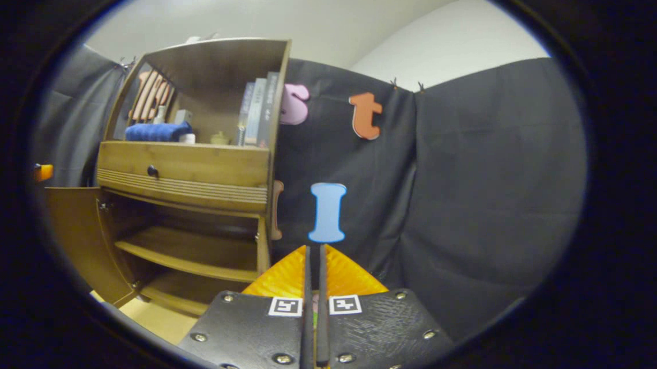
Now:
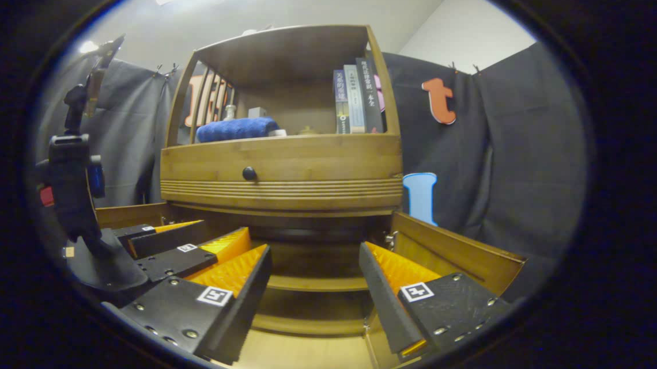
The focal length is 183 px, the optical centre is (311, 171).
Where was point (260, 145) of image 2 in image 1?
[162, 149]
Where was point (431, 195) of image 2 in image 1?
[339, 205]
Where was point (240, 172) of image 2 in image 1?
[146, 168]
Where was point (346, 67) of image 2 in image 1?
[258, 81]
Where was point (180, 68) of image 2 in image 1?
[134, 64]
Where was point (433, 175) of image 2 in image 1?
[343, 187]
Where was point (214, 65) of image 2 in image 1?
[158, 67]
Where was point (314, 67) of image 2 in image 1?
[240, 75]
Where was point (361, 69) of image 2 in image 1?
[269, 84]
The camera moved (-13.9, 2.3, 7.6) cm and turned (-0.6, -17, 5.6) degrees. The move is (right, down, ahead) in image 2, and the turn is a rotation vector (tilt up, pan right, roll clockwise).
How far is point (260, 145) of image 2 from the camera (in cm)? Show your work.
Match in image 1: (162, 149)
Lens distortion: too large to triangulate
Estimated depth ≈ 31.9 cm
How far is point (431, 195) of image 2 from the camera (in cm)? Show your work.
Match in image 1: (339, 205)
Lens distortion: too large to triangulate
Estimated depth ≈ 65.0 cm
